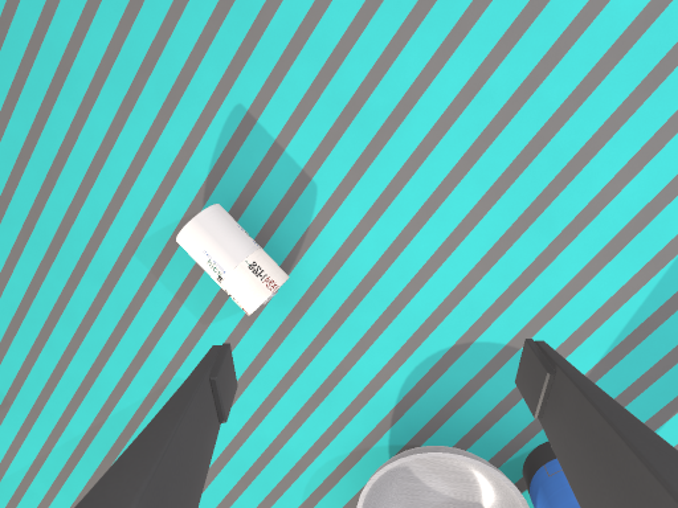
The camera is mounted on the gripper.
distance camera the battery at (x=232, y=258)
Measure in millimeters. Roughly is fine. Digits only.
216
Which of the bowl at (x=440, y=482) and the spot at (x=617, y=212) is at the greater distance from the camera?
bowl at (x=440, y=482)
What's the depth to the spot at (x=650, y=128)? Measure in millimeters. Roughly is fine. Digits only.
198
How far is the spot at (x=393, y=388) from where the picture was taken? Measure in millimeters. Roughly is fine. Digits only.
252
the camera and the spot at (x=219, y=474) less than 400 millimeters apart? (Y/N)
Y
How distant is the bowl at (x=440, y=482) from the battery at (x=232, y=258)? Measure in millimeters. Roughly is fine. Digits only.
199
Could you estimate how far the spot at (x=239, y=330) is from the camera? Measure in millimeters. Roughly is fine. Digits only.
261
